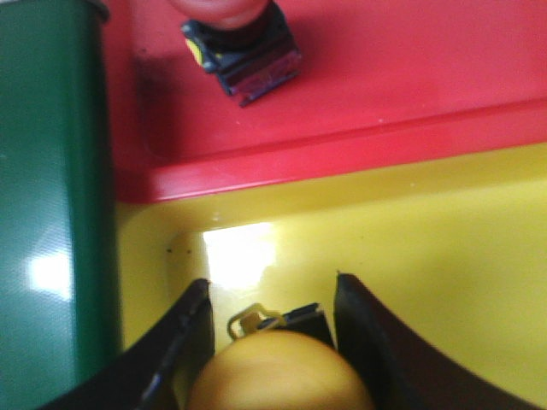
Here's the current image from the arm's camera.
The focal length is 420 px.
The range from the camera to the spot at x=480, y=182 is 18.2cm.
The camera is separated from the spot at x=438, y=36 by 19.6cm.
The distance separating the spot at x=438, y=36 and the spot at x=117, y=262 is roughly 17.0cm.
The distance from the camera to the spot at x=539, y=32 exceeds that to the spot at x=117, y=262 by 5.0cm.
The real-world distance between the spot at x=531, y=284 and the spot at x=345, y=20 is approximately 14.4cm.
The distance from the camera to the spot at x=531, y=284 is 17.8cm.
The depth offset of the spot at x=345, y=20 relative to the spot at x=231, y=387 is 12.3cm.
The real-world distance between the spot at x=480, y=182 and the spot at x=539, y=32 is approximately 7.5cm.
